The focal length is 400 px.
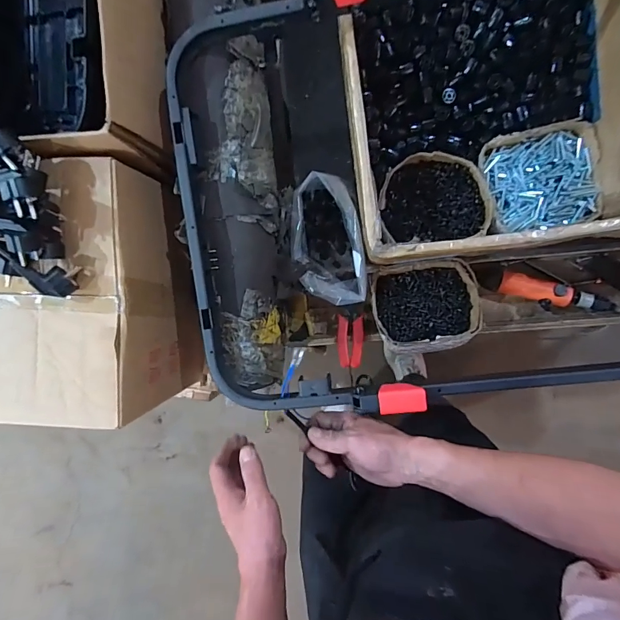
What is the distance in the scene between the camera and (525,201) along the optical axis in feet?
1.99

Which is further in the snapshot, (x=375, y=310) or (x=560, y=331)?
(x=560, y=331)

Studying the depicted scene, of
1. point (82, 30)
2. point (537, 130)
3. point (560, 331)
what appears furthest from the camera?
point (560, 331)

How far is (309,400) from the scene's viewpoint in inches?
20.01

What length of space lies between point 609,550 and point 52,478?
190.1 centimetres

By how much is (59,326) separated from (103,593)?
5.405ft

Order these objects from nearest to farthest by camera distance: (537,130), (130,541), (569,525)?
1. (569,525)
2. (537,130)
3. (130,541)

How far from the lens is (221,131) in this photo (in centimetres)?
52.8

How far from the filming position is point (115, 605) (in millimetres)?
1602

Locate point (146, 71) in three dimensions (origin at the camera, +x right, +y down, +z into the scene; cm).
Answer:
(-21.4, -31.2, 52.0)

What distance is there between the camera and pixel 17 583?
65.56 inches

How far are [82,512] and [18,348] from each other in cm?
144.1

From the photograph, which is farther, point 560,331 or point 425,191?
point 560,331

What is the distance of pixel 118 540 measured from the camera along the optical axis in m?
1.59

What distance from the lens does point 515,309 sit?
72.7 centimetres

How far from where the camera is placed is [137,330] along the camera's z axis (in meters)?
0.52

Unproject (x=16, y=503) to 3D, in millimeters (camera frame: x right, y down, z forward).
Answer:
(-1213, 799, 1645)

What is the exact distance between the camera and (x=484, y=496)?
43.6 centimetres

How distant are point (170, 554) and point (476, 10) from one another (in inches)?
73.11

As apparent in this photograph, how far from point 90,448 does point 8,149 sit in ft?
4.91

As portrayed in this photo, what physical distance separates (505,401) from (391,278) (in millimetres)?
929

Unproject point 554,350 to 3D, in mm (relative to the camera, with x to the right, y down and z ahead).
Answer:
(869, 145, 1412)
